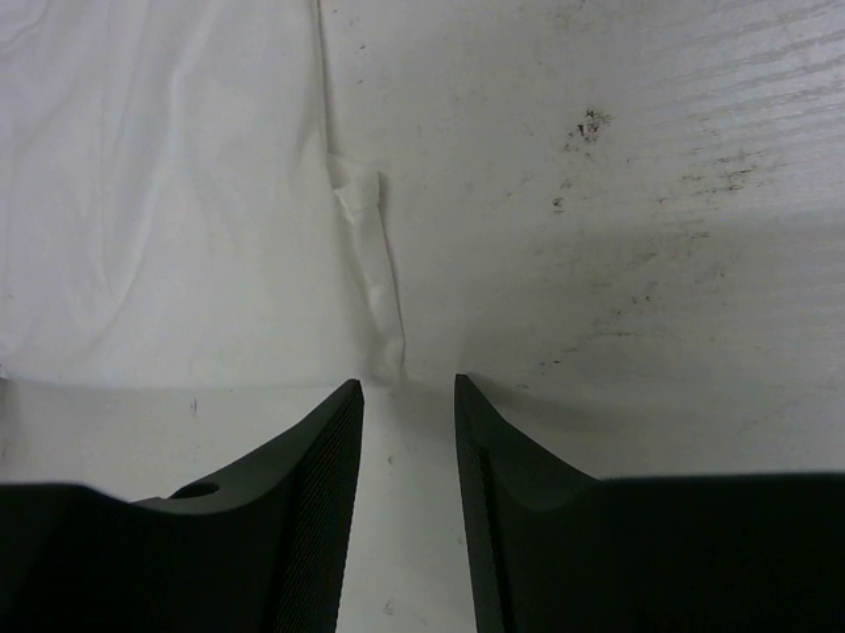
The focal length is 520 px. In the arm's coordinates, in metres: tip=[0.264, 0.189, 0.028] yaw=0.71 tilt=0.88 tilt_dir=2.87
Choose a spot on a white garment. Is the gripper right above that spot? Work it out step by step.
White garment: at (182, 249)
Spot straight below the gripper: (429, 378)
Error right in the image ≈ -0.118 m
Error up in the image ≈ 0.039 m
Image right, in the arm's axes = (cos(yaw), sin(yaw)) = (cos(0.71), sin(0.71)) = (0.758, 0.652)
Image up, in the arm's axes = (-sin(yaw), cos(yaw)) = (-0.652, 0.758)
Move = error right × image right + error up × image up = -0.118 × (0.758, 0.652) + 0.039 × (-0.652, 0.758) = (-0.115, -0.047) m
Target = tip + move = (0.264, 0.189) + (-0.115, -0.047) = (0.149, 0.142) m
Length of the move = √((-0.115)² + (-0.047)²) = 0.124 m
Lined up (within 0.02 m)? 0.124 ≥ 0.02, so no
